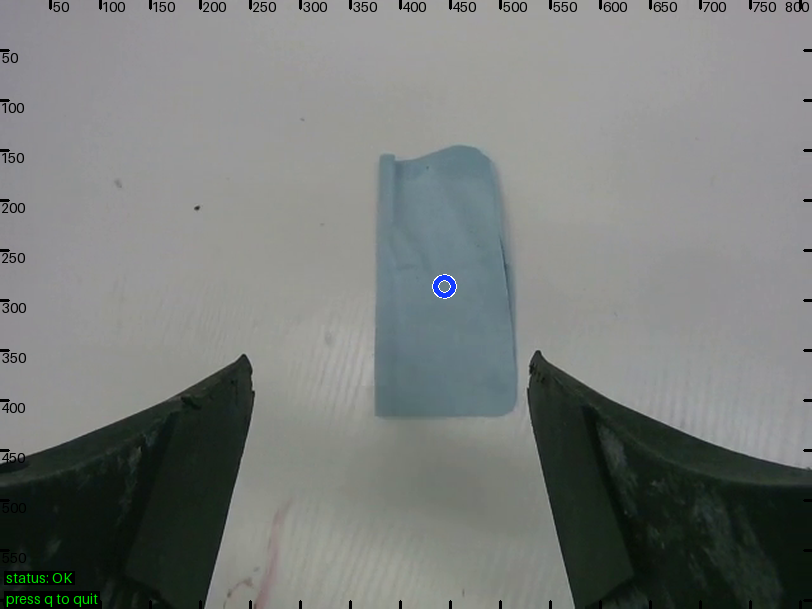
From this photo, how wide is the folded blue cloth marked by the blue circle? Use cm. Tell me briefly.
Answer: Looks like 6.8 cm.
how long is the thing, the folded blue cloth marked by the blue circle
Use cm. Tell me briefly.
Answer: close to 13.6 cm
